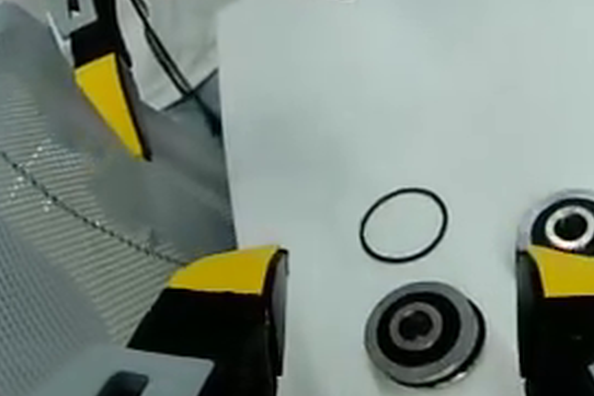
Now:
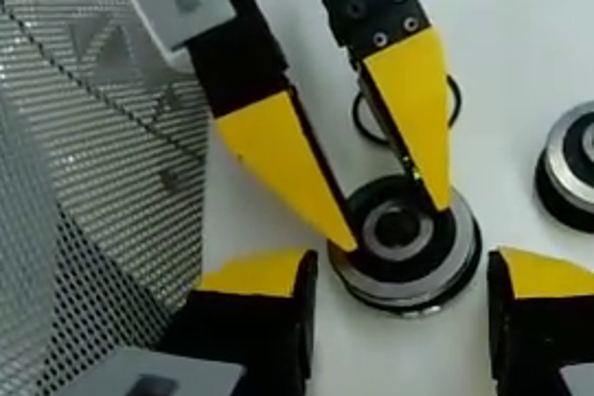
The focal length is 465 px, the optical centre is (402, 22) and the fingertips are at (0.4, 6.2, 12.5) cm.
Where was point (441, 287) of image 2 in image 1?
[460, 359]
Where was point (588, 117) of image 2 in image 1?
[548, 209]
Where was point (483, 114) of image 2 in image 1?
[467, 217]
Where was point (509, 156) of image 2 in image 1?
[493, 247]
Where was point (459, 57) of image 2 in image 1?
[442, 169]
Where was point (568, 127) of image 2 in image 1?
[533, 222]
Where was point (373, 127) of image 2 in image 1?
[383, 250]
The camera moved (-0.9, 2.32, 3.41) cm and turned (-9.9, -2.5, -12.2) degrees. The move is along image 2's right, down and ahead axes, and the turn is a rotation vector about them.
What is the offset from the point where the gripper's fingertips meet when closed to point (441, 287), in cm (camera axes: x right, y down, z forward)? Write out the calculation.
Match in image 1: (460, 359)
Lens distortion: too large to triangulate
Estimated depth ~ 10.6 cm
Right of the camera ~ 1.0 cm
Down from the camera ~ 6.9 cm
Offset = (right, down, depth) - fingertips = (1.0, 6.9, 10.6) - (0.4, 6.2, 12.5) = (0.6, 0.7, -1.9) cm
Between the fingers? yes
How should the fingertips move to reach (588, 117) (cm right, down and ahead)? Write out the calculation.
Match in image 1: (548, 209)
Lens distortion: noticeable, but triangulation still works here
With the camera's turn undone = (548, 209) rotated by (9.9, 2.5, 12.2) degrees = (529, 150)
Disparity in x = 529 - 588 = -59 px
Pixels from centre = 529 - 402 = 127 px
Depth = (focal length * move right - pixels from centre * move ahead) / disparity = (465 * (-0.9) - 127 * 3.41) / (-59) = (-418.5 - 433.07) / (-59) = -851.57 / (-59) = 14.4 cm
Right of the camera ~ 6.2 cm
Down from the camera ~ 3.2 cm
Offset = (right, down, depth) - fingertips = (6.2, 3.2, 14.4) - (0.4, 6.2, 12.5) = (5.8, -3.0, 1.9) cm
Between the fingers? no
